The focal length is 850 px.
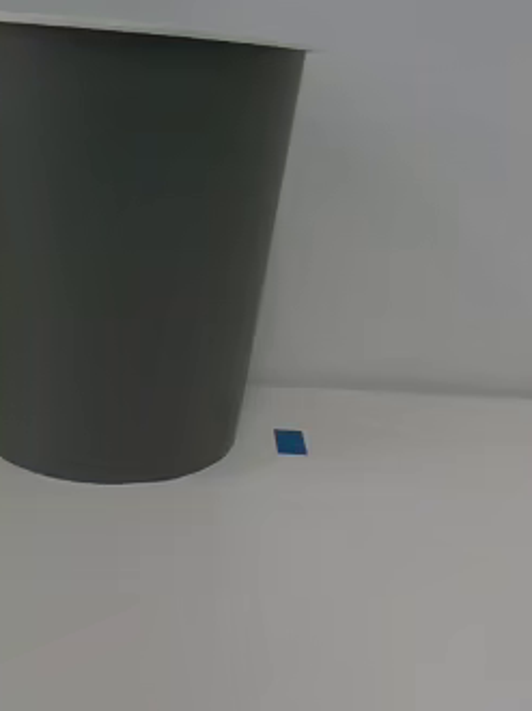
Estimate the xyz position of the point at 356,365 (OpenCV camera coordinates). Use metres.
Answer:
(0.069, 0.009, 0.656)

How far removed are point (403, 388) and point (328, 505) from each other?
0.221 metres

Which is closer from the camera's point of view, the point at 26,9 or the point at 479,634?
the point at 479,634

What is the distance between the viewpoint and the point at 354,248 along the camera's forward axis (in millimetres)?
622

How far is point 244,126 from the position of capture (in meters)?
0.414

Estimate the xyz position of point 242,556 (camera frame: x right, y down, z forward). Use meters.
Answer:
(-0.012, 0.098, 0.404)

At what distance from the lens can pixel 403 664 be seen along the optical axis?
0.338 meters

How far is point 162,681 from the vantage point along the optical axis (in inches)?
12.28

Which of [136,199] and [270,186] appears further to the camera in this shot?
[270,186]

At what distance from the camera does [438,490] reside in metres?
0.499

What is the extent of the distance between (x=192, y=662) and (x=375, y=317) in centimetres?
36.9

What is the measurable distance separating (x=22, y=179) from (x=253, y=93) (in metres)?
0.114

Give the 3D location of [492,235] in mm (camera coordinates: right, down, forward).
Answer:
(163, -85, 631)

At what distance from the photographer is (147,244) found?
415mm

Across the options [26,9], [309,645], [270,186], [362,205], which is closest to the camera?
[309,645]

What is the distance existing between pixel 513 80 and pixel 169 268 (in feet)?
1.000

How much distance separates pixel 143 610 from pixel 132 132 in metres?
0.212

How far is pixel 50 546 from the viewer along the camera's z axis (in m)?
0.395

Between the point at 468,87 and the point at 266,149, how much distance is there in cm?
21.9

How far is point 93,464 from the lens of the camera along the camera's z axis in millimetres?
459

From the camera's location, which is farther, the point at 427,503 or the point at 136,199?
the point at 427,503

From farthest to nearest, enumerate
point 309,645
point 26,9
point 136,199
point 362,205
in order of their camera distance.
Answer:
point 362,205 → point 26,9 → point 136,199 → point 309,645

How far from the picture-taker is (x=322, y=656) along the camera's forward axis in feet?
1.105
